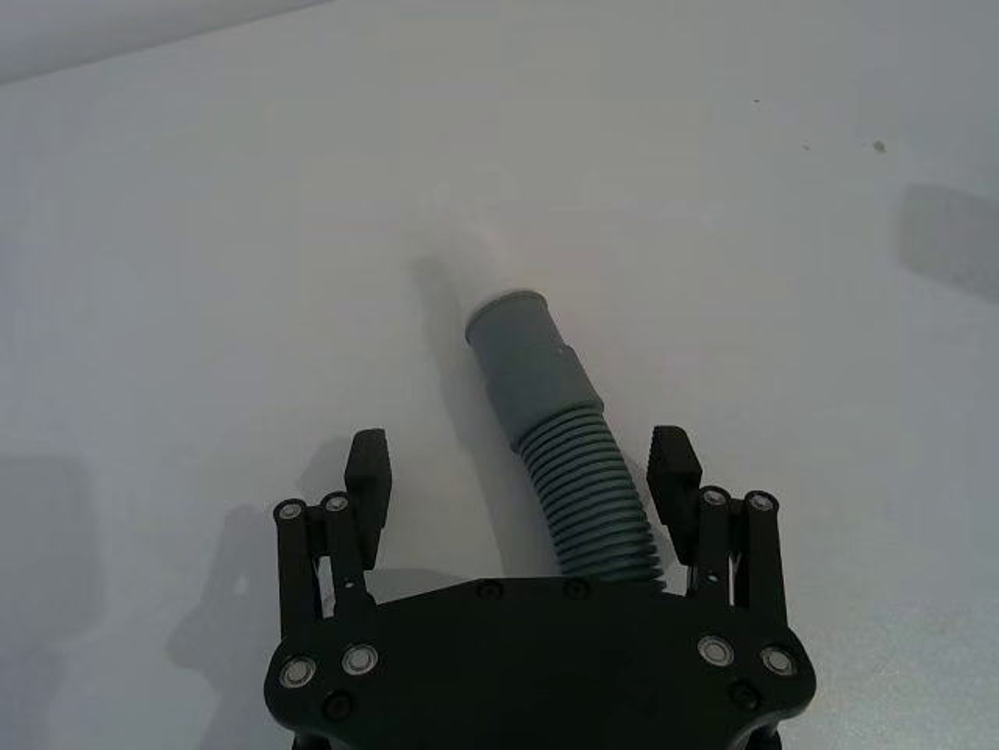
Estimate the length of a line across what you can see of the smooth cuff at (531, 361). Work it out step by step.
True size ~ 2.4 cm
Endpoints: (485, 383), (567, 345)
Apparent size = sqrt((567 - 485)**2 + (383 - 345)**2) = 90 px
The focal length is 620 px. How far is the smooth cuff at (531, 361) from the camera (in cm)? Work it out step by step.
Depth = focal length * true size / apparent size = 620 * 2.4 / 90 = 16.5 cm
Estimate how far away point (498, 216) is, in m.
0.206
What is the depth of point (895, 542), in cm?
17.3
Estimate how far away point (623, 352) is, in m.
0.186
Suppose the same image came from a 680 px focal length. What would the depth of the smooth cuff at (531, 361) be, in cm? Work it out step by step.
Depth = focal length * true size / apparent size = 680 * 2.4 / 90 = 18.1 cm
